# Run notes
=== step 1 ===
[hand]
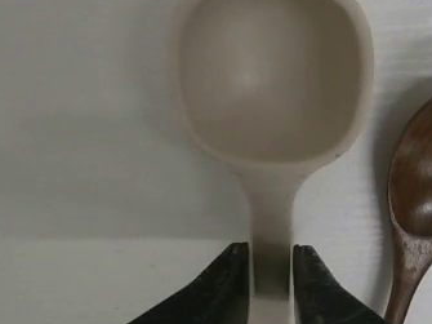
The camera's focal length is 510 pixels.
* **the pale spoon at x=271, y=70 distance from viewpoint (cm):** 12.1
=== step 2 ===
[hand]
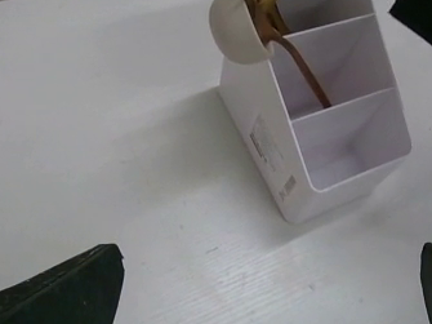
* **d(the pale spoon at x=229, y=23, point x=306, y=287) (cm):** 20.3
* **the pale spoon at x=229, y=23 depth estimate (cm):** 30.2
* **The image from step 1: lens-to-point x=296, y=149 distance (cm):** 12.1
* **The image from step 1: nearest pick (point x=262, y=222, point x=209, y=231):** point x=262, y=222
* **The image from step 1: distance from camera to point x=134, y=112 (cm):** 14.7
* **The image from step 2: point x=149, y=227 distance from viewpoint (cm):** 38.8
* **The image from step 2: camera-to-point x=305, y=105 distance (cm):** 43.3
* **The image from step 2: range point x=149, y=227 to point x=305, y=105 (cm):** 16.7
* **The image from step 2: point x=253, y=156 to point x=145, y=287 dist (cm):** 13.5
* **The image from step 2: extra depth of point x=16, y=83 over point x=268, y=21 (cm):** 10.8
